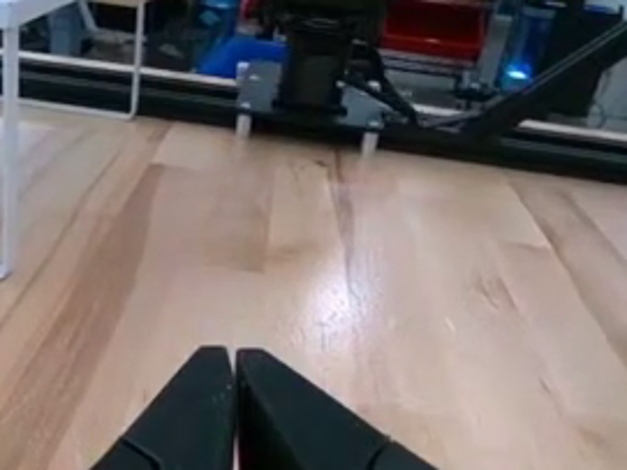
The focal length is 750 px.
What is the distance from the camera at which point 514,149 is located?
67.2 centimetres

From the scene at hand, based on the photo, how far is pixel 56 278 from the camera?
1.208 ft

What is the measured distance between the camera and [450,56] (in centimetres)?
393.5

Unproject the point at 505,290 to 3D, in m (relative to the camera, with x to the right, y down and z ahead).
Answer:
(0.106, 0.032, 0.453)

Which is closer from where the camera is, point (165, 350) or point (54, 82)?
point (165, 350)

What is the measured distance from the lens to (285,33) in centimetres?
63.2

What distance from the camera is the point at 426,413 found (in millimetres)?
327

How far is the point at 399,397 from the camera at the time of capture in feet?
1.094

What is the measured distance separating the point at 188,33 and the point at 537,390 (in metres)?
2.237

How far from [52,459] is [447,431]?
15.9 centimetres

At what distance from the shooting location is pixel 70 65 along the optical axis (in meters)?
0.705

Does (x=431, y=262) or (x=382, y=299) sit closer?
(x=382, y=299)

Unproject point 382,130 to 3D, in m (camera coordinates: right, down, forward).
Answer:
(0.055, -0.088, 0.663)

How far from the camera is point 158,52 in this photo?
214.4 cm

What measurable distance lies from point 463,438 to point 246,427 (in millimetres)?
242

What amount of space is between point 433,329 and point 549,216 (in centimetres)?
22.6

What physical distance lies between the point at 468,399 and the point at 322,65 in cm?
37.1

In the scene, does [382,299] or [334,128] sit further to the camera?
[334,128]

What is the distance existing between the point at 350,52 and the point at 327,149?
0.081 m

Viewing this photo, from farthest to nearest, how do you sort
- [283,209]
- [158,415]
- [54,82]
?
1. [54,82]
2. [283,209]
3. [158,415]

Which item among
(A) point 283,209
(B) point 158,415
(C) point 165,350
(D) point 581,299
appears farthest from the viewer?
(A) point 283,209

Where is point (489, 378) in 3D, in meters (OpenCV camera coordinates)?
(0.078, 0.066, 0.362)

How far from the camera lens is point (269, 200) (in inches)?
20.34
